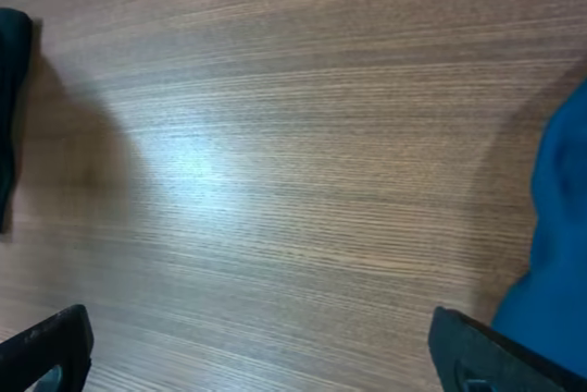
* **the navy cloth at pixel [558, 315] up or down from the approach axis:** down
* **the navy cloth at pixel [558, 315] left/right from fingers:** 16.3 centimeters to the right
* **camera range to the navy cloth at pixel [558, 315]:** 19.7 centimeters
